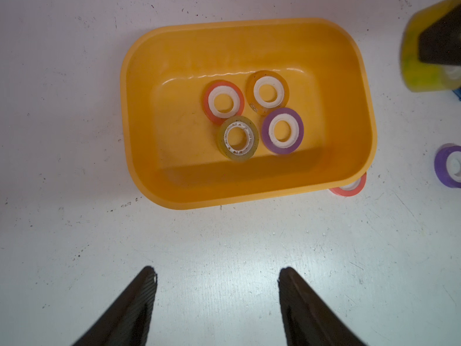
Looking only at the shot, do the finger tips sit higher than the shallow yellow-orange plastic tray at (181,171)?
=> No.
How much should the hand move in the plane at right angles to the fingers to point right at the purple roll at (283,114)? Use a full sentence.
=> Getting the TCP in line with the purple roll at (283,114) takes 8.4 cm right and 3.2 cm up.
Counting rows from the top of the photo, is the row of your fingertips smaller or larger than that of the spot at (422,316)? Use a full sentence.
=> The row number is smaller for the fingertips.
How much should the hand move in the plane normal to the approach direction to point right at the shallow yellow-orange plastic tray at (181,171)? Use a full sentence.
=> The sideways and vertical offset from the gripper's axis to the shallow yellow-orange plastic tray at (181,171) is 4.2 cm left and 2.6 cm down.
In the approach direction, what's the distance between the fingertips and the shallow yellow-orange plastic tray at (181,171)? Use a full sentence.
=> The fingertips would draw level with the shallow yellow-orange plastic tray at (181,171) after a forward move of 15.2 cm.
